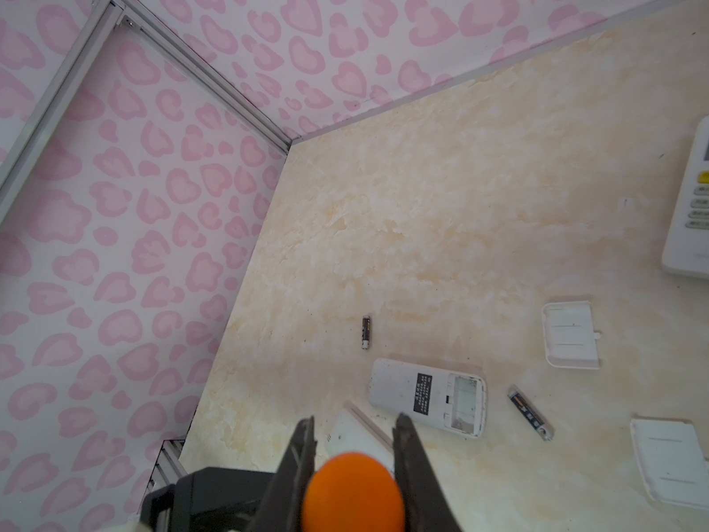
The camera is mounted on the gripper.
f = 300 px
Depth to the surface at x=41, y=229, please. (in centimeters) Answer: Roughly 49.9 centimeters.
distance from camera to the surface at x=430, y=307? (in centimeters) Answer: Close to 36.8 centimeters.
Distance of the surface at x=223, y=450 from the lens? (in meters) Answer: It's 0.517 meters away.
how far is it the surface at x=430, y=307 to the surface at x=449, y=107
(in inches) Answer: It's about 11.6 inches.
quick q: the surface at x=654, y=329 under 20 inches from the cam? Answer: yes
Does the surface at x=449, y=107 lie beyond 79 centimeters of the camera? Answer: no
